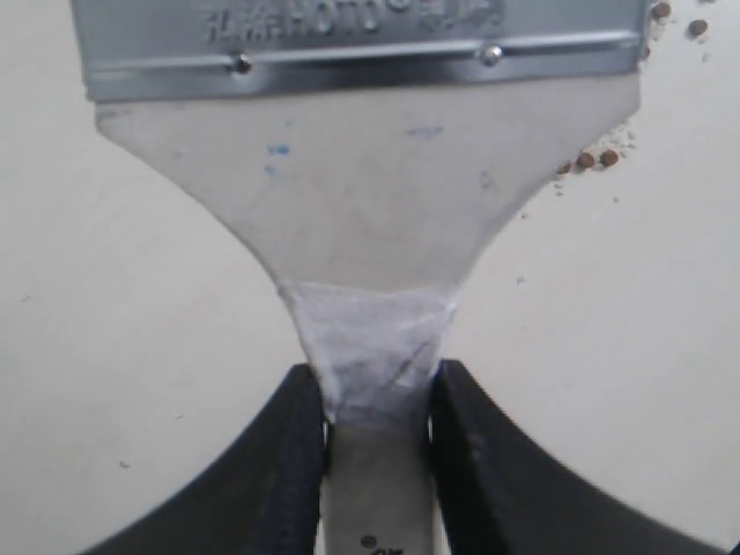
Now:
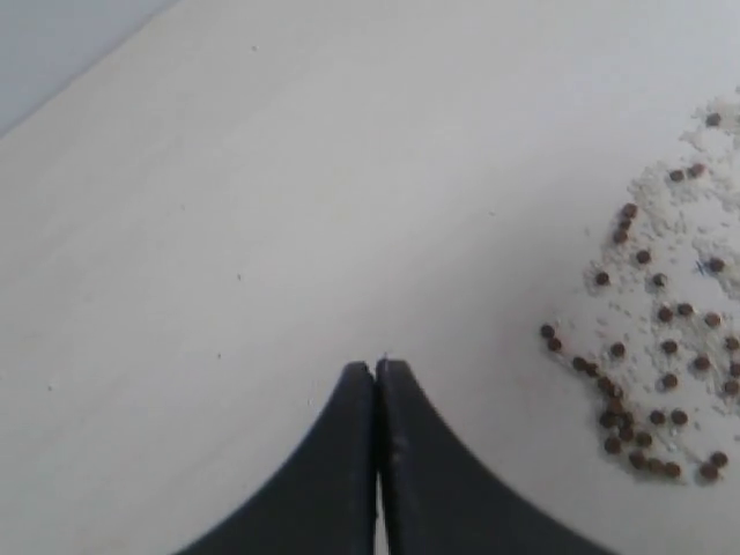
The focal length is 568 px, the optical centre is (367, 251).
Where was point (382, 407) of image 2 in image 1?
on the gripper
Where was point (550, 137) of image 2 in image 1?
out of view
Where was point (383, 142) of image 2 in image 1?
out of view
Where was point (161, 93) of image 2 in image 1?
out of view
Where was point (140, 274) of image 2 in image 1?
out of view
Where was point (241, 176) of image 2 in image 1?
out of view
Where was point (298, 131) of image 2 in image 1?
out of view
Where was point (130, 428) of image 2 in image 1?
out of view
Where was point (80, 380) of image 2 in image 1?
out of view
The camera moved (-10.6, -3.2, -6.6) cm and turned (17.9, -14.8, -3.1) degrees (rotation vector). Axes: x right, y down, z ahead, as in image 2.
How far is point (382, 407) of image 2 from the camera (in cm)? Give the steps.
In image 1: it moves with the camera, so can't triangulate
Depth by eye ≈ 9.6 cm
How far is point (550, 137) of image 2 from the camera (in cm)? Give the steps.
In image 1: out of view, so can't triangulate
Depth by eye ≈ 36.5 cm
